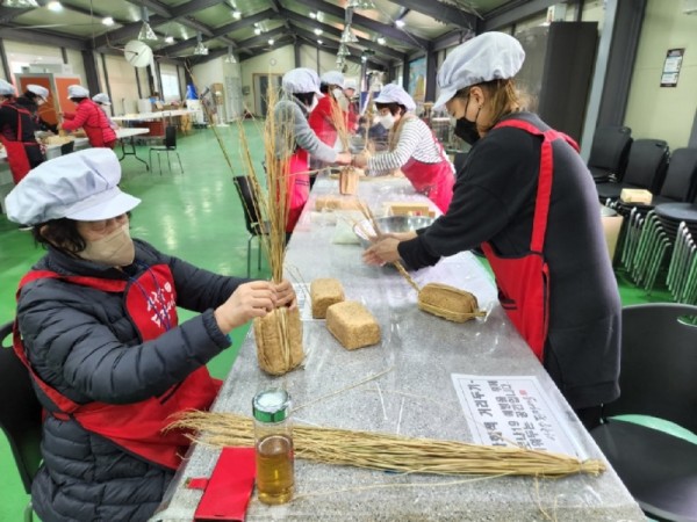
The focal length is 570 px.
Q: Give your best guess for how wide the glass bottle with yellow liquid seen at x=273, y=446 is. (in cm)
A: 5.9 centimeters or so.
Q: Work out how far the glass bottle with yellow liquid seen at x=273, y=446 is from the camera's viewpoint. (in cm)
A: I'd estimate 93.7 centimeters.
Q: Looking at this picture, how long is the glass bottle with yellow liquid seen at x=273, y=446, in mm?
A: I'd guess 187 millimeters.
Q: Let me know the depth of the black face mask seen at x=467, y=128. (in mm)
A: Close to 1593 millimeters.
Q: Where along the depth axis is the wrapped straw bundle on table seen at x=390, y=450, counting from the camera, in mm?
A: Roughly 1023 millimeters from the viewpoint.
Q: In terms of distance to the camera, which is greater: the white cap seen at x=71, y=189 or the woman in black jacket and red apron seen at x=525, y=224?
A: The woman in black jacket and red apron is the more distant one.
